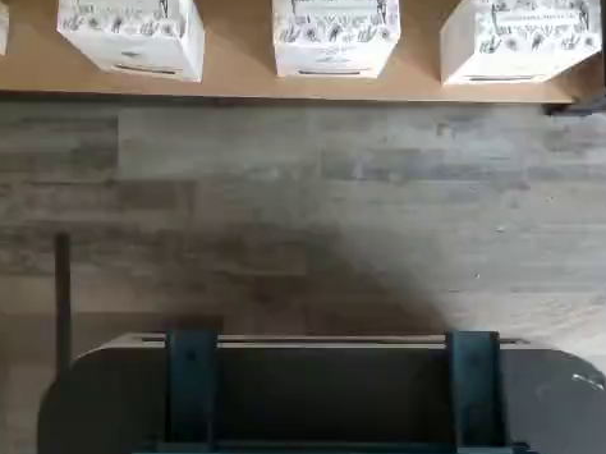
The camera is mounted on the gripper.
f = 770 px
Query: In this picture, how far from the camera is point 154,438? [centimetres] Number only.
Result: 65
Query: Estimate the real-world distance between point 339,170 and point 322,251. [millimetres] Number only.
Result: 106
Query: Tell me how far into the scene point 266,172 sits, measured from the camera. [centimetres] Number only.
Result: 100
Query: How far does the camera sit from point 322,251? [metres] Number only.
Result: 1.00
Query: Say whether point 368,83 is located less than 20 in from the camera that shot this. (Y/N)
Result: N.
